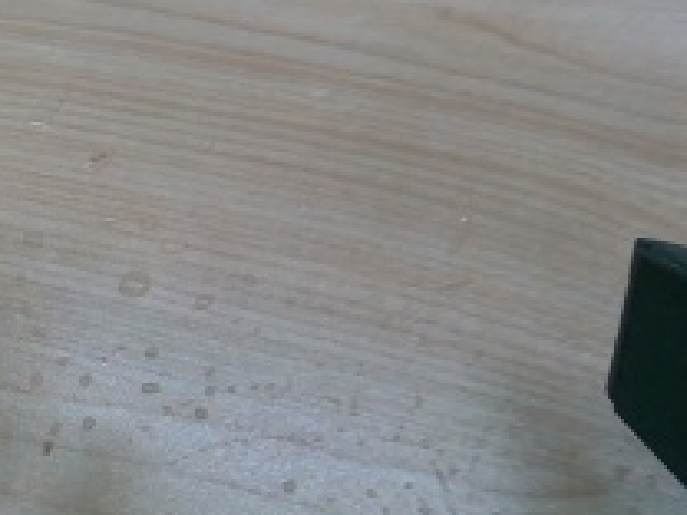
**Could you estimate how far point (275, 384) is from the camera?
1) 63 millimeters 2) 122 millimeters**
2)

**What's the distance to point (153, 222) from the camera position?
1) 32 millimeters 2) 135 millimeters 3) 15 millimeters 4) 65 millimeters**
2)

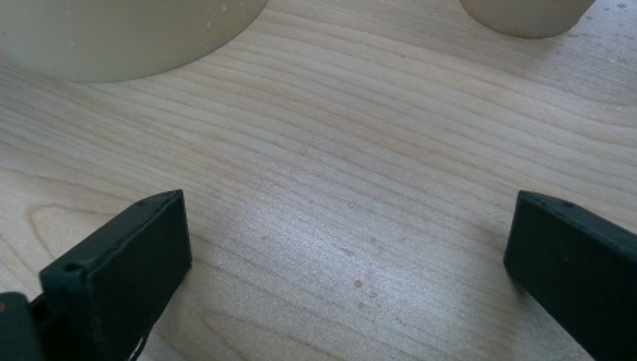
**Could you estimate how far point (501, 100) is from the camera?
1) 382 millimeters 2) 217 millimeters 3) 124 millimeters**
3)

**What's the distance to point (120, 175) from the camera position?
1) 200 millimeters 2) 361 millimeters 3) 111 millimeters**
3)

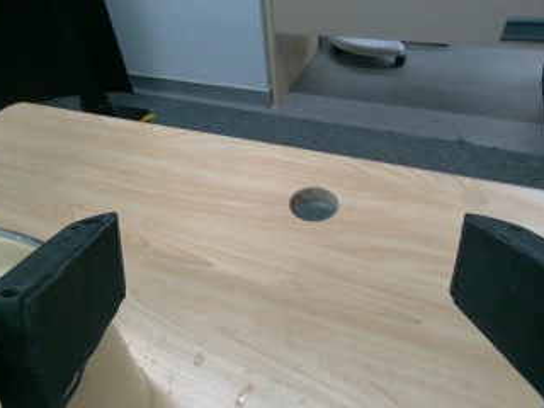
**Could you estimate how far point (453, 232) is from the camera?
1) 642 millimeters 2) 344 millimeters**
2)

**What's the distance to point (381, 141) from the camera position?
1) 1409 millimeters 2) 2314 millimeters 3) 3801 millimeters 4) 6245 millimeters**
1)

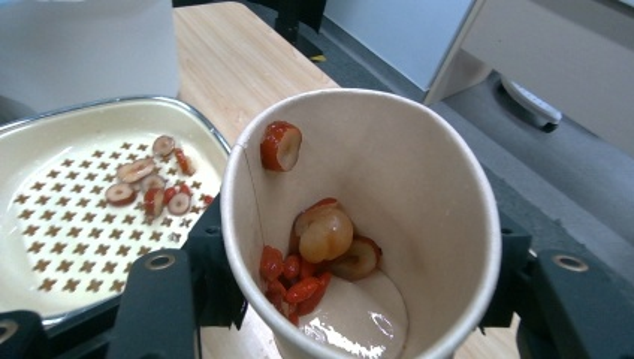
**Could you estimate how far point (82, 322) is from the camera?
1) 62 millimeters 2) 35 millimeters 3) 111 millimeters**
1)

**What's the distance to point (536, 166) from the camera position?
1) 678 millimeters 2) 316 millimeters 3) 1454 millimeters**
3)

